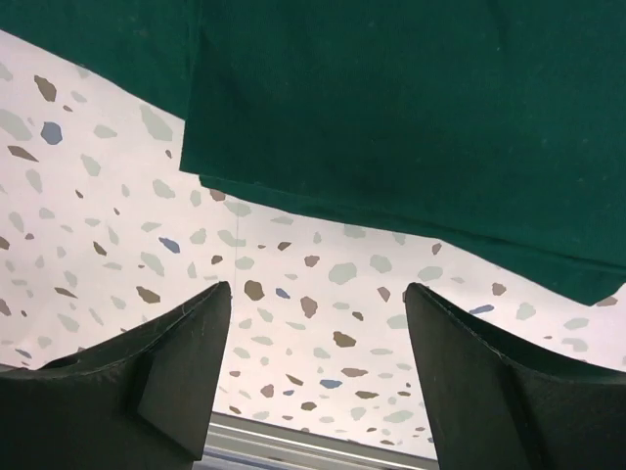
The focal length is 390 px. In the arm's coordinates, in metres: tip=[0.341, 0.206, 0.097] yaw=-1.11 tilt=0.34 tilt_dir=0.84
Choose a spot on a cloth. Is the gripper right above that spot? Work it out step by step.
Cloth: pixel (411, 117)
Where the gripper would land: (335, 209)
Error right in the picture: about 0.034 m
Error up in the picture: about 0.050 m
Picture right, in the arm's axes = (cos(yaw), sin(yaw)) = (cos(-1.11), sin(-1.11)) = (0.445, -0.896)
Picture up, in the arm's axes = (-sin(yaw), cos(yaw)) = (0.896, 0.445)
Move = error right * picture right + error up * picture up = 0.034 * (0.445, -0.896) + 0.050 * (0.896, 0.445) = (0.060, -0.008) m
Target = tip + move = (0.341, 0.206) + (0.060, -0.008) = (0.401, 0.198) m
Length of the move = sqrt(0.060^2 + (-0.008)^2) = 0.061 m
Lined up (within 0.02 m)? 0.061 >= 0.02, so no
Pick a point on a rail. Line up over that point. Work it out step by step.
Rail: pixel (294, 442)
Where the gripper would land: (335, 209)
Error right in the picture: about -0.040 m
Error up in the picture: about -0.281 m
Picture right, in the arm's axes = (cos(yaw), sin(yaw)) = (cos(-1.11), sin(-1.11)) = (0.445, -0.896)
Picture up, in the arm's axes = (-sin(yaw), cos(yaw)) = (0.896, 0.445)
Move = error right * picture right + error up * picture up = -0.040 * (0.445, -0.896) + (-0.281) * (0.896, 0.445) = (-0.270, -0.089) m
Target = tip + move = (0.341, 0.206) + (-0.270, -0.089) = (0.071, 0.117) m
Length of the move = sqrt((-0.270)^2 + (-0.089)^2) = 0.284 m
Lined up before the move (within 0.02 m)? 0.284 >= 0.02, so no
